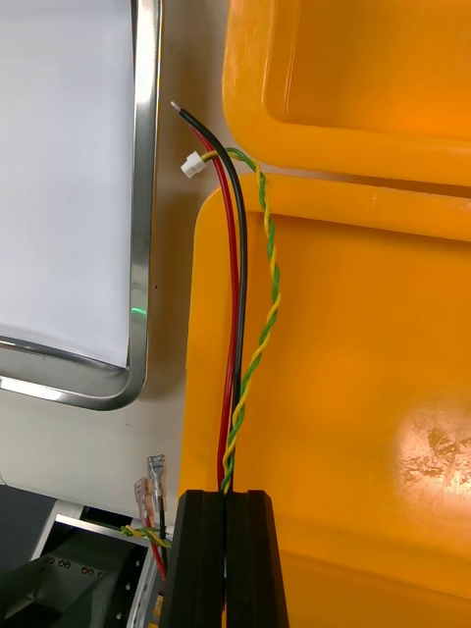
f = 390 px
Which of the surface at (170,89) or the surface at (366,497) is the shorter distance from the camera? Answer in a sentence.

The surface at (170,89) sits closer.

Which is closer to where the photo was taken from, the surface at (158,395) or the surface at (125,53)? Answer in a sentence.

It looks like the surface at (125,53) is nearer.

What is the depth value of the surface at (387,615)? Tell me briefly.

Maybe 0.274 metres.

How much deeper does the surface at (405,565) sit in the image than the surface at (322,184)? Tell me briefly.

Approximately 0.143 metres.

